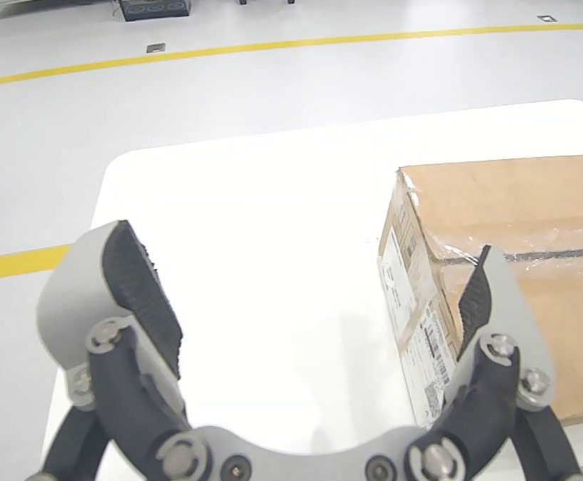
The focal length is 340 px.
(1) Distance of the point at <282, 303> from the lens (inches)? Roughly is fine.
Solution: It's 17 inches away.
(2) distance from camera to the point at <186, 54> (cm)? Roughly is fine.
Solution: It's about 215 centimeters away.
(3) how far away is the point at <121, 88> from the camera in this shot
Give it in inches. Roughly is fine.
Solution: Around 76 inches.
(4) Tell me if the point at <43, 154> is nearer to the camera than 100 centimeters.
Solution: Nope.
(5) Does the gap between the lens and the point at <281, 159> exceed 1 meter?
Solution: Nope.
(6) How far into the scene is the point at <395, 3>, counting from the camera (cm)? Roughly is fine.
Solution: It's roughly 255 centimeters from the lens.
